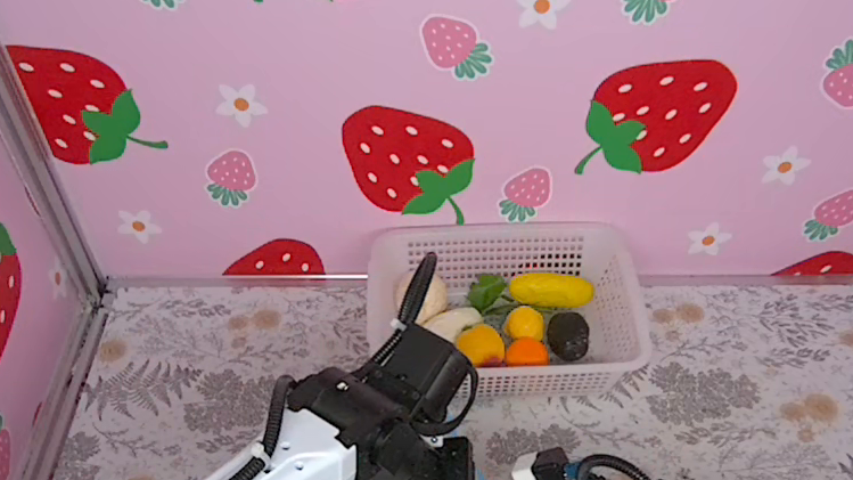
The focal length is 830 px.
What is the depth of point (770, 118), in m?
1.076
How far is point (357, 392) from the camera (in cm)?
60.4
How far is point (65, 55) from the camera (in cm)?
100.0
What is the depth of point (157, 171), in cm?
111.6
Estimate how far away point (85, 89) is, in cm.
102.7
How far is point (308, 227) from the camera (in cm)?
121.3
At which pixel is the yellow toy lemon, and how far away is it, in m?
(524, 324), 1.133 m
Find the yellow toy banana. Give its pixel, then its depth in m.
(541, 290), 1.168 m
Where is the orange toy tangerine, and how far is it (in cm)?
(524, 350), 111.0 cm
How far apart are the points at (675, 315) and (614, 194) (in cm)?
20.1
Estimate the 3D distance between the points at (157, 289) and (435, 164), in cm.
45.7
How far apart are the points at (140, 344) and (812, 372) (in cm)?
93.3
